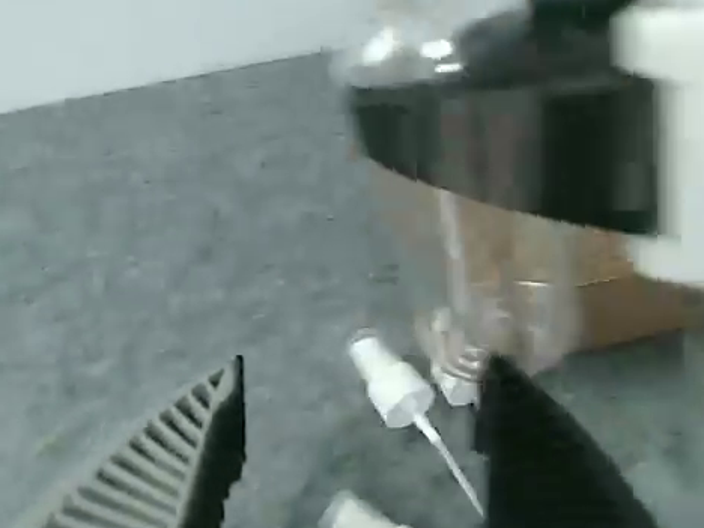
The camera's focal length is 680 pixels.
true distance pixel [394, 479] to pixel [418, 343] ... 6 cm
additional distance pixel [313, 66] beyond pixel [3, 518] ... 20 cm
pixel [256, 288] distance to camera ... 30 cm
proximity winner pixel [127, 60] vs pixel [33, 361] ... pixel [33, 361]
distance from pixel [3, 518] to pixel [127, 60] ... 34 cm
pixel [394, 479] depth (from camera) ... 24 cm
